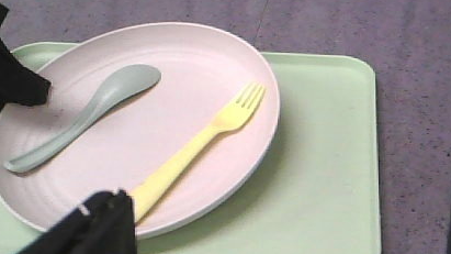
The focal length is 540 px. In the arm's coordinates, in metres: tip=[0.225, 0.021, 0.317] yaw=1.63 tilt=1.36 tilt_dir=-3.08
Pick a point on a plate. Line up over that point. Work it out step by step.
Plate: pixel (205, 74)
Going straight down, the gripper lands: below the image
Gap right in the image ≈ -0.082 m
Gap up in the image ≈ 0.349 m
Image right, in the arm's axes = (cos(yaw), sin(yaw)) = (cos(1.63), sin(1.63)) = (-0.059, 0.998)
Image up, in the arm's axes = (-sin(yaw), cos(yaw)) = (-0.998, -0.059)
Move = gap right × image right + gap up × image up = -0.082 × (-0.059, 0.998) + 0.349 × (-0.998, -0.059) = (-0.343, -0.102) m
Target = tip + move = (0.225, 0.021) + (-0.343, -0.102) = (-0.118, -0.081) m
Length of the move = √((-0.343)² + (-0.102)²) = 0.358 m
Lined up before the move (within 0.02 m)? 0.358 ≥ 0.02, so no
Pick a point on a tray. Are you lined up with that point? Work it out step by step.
Tray: pixel (325, 157)
Going straight down, the gripper lands: below the image
Gap right in the image ≈ 0.022 m
Gap up in the image ≈ 0.245 m
Image right, in the arm's axes = (cos(yaw), sin(yaw)) = (cos(1.63), sin(1.63)) = (-0.059, 0.998)
Image up, in the arm's axes = (-sin(yaw), cos(yaw)) = (-0.998, -0.059)
Move = gap right × image right + gap up × image up = 0.022 × (-0.059, 0.998) + 0.245 × (-0.998, -0.059) = (-0.246, 0.008) m
Target = tip + move = (0.225, 0.021) + (-0.246, 0.008) = (-0.021, 0.029) m
Length of the move = √((-0.246)² + 0.008²) = 0.246 m
Lined up (within 0.02 m)? 0.246 ≥ 0.02, so no
